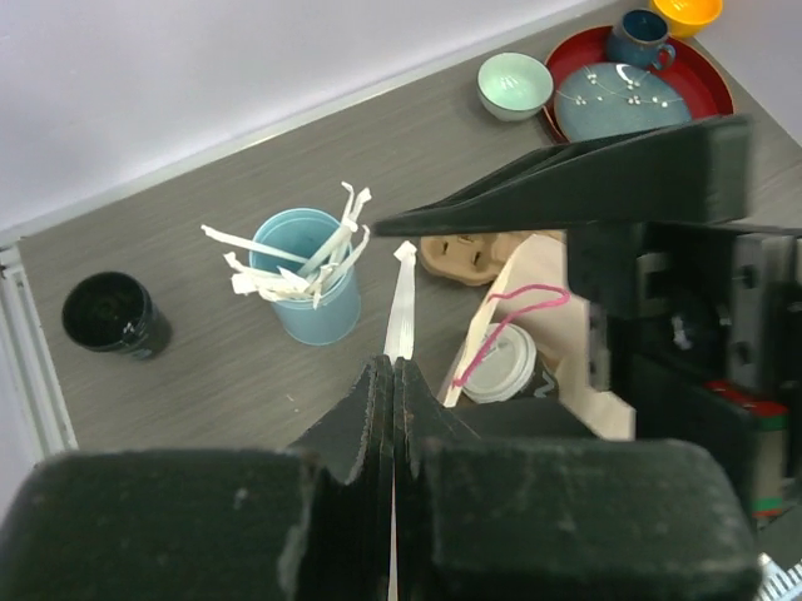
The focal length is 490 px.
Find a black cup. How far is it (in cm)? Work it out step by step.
Position in the image: (109, 313)
Edge pixels: (111, 352), (125, 274)
Size in the image = sqrt((125 - 111)**2 + (352 - 274)**2) = 79 px
True size ~ 8.9 cm
Depth = focal length * true size / size in the image = 490 * 8.9 / 79 = 55.2 cm
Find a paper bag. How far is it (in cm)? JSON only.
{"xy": [558, 328], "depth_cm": 48.9}
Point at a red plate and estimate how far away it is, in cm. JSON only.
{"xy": [692, 75], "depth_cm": 79.4}
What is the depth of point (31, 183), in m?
0.646
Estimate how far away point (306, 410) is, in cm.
59.6
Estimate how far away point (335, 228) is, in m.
0.529
